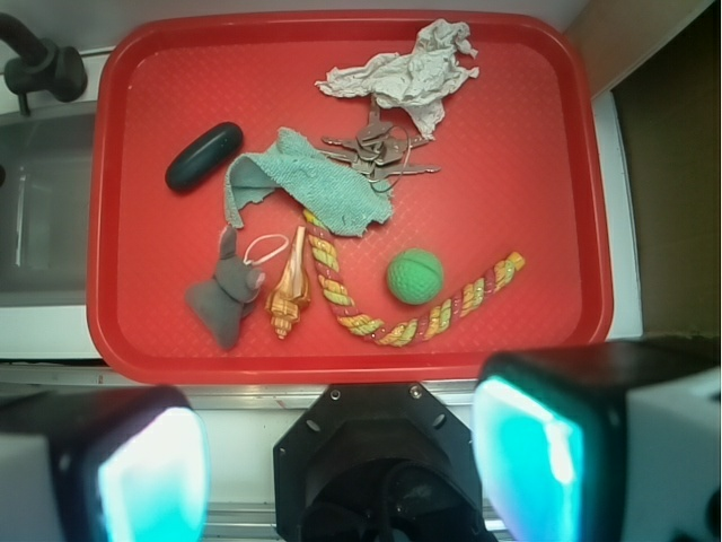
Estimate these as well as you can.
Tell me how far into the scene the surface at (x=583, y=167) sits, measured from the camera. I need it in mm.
Depth: 288 mm.
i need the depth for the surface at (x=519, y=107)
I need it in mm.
Depth: 302 mm.
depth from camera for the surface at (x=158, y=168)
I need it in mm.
That's 297 mm.
